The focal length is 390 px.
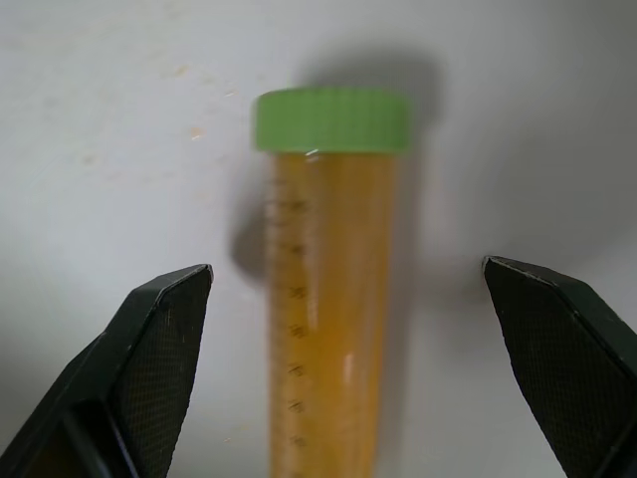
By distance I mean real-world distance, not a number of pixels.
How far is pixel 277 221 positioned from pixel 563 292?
0.184ft

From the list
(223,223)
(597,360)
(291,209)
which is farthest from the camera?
(223,223)

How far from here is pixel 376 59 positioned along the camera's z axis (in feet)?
0.322

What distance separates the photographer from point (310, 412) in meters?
0.089

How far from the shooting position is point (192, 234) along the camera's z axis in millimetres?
115

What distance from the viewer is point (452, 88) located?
9.7 cm

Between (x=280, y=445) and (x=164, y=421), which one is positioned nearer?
(x=164, y=421)

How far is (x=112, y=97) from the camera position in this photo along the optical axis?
11.0 centimetres

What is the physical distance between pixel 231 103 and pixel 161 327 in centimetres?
6.4

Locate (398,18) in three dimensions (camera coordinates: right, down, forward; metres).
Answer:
(0.021, -0.054, 0.096)

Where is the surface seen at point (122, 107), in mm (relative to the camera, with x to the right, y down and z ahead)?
(-54, -37, 110)

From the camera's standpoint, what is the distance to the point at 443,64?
9.6cm

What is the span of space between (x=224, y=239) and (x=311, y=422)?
54mm

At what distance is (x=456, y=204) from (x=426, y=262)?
1.7 centimetres

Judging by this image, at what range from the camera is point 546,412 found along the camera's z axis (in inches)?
2.89

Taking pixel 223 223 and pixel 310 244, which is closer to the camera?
pixel 310 244

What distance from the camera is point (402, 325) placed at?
0.110 meters

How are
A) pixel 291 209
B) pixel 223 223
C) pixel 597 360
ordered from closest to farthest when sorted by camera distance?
1. pixel 597 360
2. pixel 291 209
3. pixel 223 223

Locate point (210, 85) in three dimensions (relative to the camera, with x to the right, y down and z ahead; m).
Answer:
(-0.028, -0.042, 0.106)

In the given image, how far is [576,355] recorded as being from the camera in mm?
66

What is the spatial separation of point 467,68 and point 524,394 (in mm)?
76
